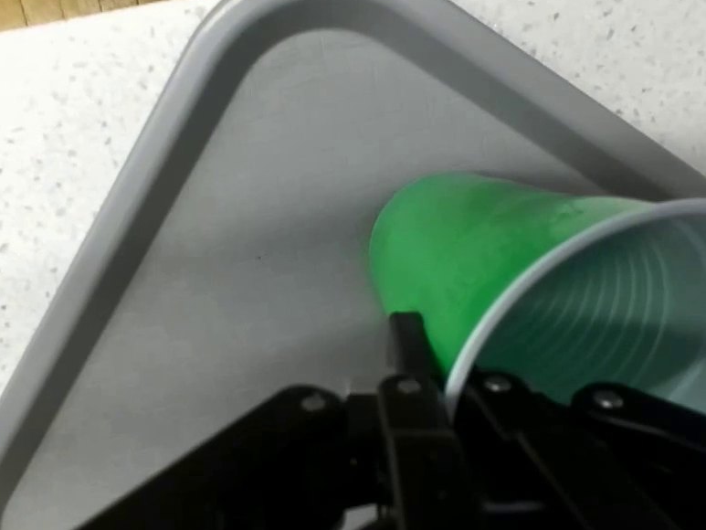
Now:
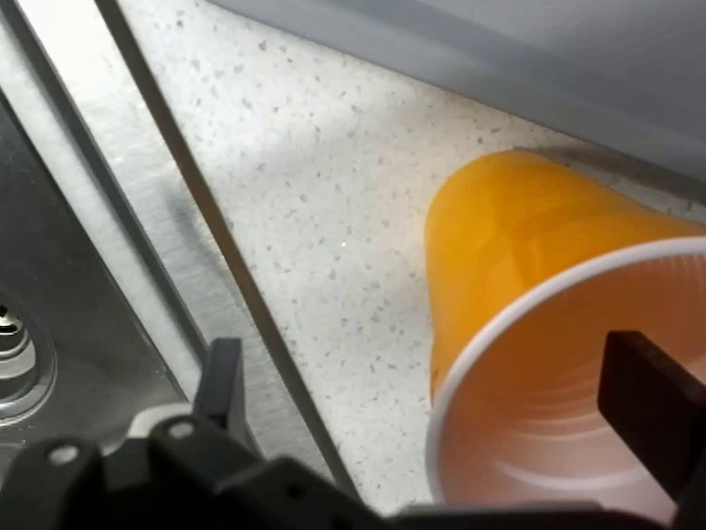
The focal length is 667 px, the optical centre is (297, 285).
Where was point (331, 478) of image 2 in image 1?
out of view
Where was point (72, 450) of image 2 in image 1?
on the gripper
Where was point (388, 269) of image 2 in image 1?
out of view
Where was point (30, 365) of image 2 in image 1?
out of view
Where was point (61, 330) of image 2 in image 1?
out of view
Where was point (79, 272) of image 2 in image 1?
out of view
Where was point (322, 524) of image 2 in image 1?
on the gripper
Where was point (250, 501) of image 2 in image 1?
on the gripper
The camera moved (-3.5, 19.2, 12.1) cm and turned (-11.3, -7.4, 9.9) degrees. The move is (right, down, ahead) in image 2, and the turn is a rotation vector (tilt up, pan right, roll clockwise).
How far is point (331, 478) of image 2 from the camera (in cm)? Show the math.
Match in image 1: out of view, so can't triangulate
Depth ≈ 29.4 cm
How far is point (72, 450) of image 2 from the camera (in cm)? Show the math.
Match in image 1: it moves with the camera, so can't triangulate
Depth ≈ 10.8 cm
